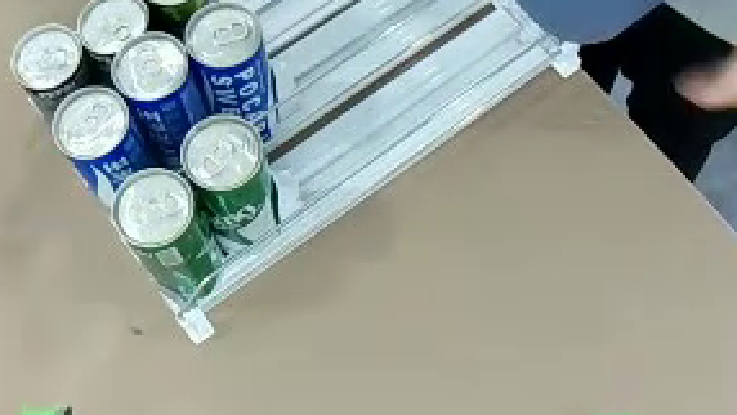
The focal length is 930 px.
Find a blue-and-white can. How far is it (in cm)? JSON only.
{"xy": [225, 32], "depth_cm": 60.6}
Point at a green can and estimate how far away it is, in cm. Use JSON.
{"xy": [225, 166], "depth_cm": 56.9}
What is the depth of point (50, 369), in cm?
66.9
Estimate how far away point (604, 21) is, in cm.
53.4
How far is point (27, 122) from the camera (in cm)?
75.0
